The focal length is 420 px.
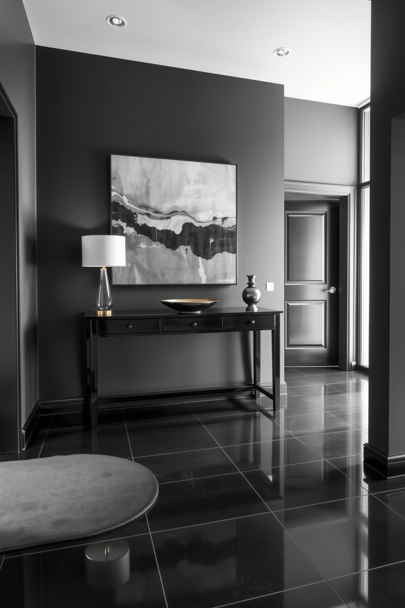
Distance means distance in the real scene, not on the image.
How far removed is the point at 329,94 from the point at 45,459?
14.6 feet

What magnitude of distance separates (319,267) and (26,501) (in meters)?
4.12

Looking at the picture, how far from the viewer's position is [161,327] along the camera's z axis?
330 centimetres

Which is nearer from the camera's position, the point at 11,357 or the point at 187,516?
the point at 187,516

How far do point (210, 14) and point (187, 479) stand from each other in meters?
3.21

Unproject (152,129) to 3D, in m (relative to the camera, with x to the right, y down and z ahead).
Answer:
(-0.44, -1.55, 3.70)

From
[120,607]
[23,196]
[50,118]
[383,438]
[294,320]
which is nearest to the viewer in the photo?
[120,607]

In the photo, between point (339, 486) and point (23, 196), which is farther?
point (23, 196)

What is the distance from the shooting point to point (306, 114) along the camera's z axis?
15.6ft

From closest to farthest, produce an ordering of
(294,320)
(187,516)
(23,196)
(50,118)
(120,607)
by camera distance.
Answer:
(120,607), (187,516), (23,196), (50,118), (294,320)

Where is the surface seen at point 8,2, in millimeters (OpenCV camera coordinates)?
(-1127, -1750, 2418)

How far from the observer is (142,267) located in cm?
368

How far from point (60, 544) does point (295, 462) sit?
4.74 feet

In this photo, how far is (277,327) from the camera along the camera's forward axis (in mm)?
3633

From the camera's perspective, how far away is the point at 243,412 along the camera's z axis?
11.9 feet

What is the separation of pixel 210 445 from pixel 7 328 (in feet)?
5.15

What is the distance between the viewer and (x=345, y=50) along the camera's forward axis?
3.56 meters

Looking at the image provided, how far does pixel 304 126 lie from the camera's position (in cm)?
475

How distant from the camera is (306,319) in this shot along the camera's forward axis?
519 cm

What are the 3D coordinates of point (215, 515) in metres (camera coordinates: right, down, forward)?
(0.06, 1.02, 2.01)

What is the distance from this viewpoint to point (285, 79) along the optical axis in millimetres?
4082

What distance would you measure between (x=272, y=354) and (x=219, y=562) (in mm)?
2171

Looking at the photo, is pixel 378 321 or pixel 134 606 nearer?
pixel 134 606
